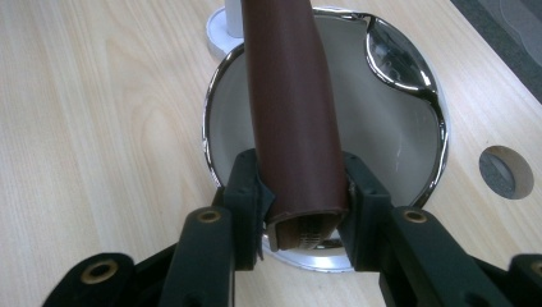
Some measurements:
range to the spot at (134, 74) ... 24.8 centimeters
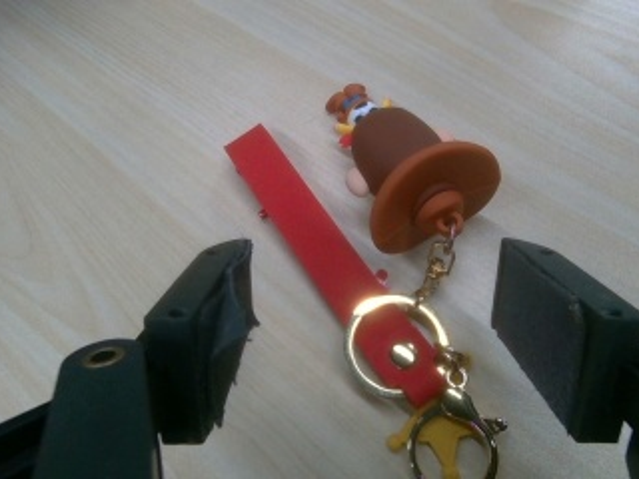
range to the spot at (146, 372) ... 6.2 centimeters
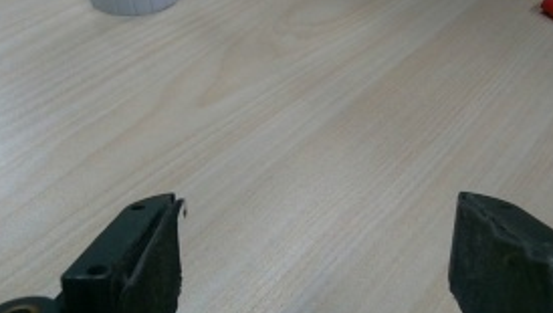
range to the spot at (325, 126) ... 21.3 centimeters
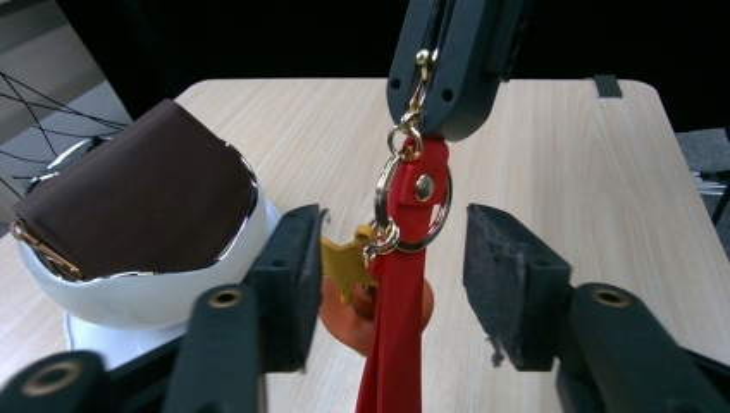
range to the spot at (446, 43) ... 8.9 centimeters
